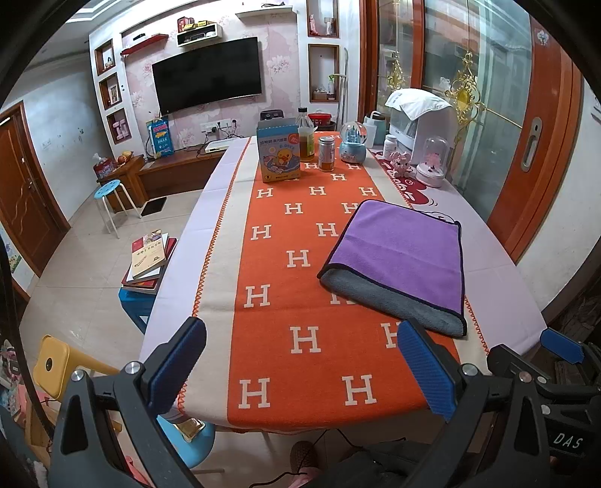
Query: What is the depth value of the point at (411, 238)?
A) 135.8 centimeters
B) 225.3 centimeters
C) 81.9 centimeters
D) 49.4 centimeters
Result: D)
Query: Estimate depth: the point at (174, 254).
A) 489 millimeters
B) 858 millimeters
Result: A)
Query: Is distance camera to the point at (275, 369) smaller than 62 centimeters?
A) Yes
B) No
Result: A)
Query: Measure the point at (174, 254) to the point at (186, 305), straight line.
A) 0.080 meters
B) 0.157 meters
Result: B)
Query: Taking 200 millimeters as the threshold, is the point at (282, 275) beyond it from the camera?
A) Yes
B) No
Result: A)
